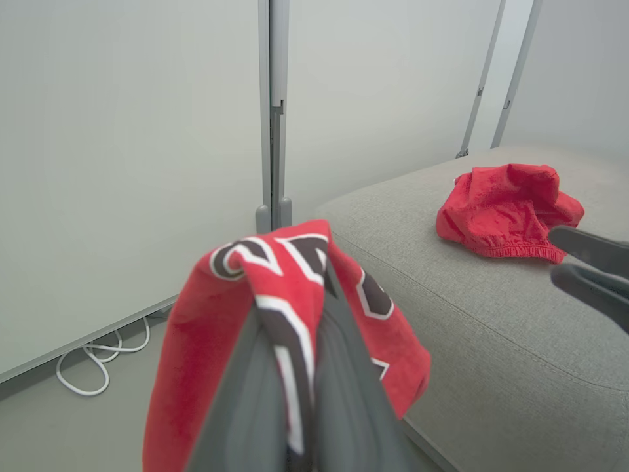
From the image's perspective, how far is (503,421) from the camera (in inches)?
14.19

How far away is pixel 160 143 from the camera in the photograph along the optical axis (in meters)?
0.598

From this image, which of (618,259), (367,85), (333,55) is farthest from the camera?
(367,85)

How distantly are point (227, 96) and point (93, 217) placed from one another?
13.85 inches

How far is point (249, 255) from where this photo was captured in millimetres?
82

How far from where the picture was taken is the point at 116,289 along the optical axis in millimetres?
657

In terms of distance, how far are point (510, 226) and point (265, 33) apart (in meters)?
0.597

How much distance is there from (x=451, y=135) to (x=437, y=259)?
3.661 ft

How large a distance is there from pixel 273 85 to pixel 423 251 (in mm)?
510

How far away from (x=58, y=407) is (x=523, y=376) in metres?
0.783

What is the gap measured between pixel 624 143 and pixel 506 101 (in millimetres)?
452

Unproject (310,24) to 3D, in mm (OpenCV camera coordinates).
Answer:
(-7, -483, 705)

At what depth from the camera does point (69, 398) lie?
611 mm

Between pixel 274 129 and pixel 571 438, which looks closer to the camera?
pixel 571 438

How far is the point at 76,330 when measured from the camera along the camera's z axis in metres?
0.633

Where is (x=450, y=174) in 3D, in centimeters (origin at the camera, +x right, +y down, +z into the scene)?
(31.3, -14.2, 73.2)

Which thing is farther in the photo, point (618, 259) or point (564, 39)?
point (564, 39)

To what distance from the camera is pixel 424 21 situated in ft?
3.101

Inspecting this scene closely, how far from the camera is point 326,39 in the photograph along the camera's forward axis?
747mm

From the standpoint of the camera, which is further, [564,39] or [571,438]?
[564,39]

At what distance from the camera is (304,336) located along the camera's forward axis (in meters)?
0.066

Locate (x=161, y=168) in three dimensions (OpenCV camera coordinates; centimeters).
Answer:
(-30.2, -13.5, 61.8)

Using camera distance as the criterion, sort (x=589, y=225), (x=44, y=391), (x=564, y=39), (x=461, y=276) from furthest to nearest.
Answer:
1. (x=564, y=39)
2. (x=44, y=391)
3. (x=589, y=225)
4. (x=461, y=276)
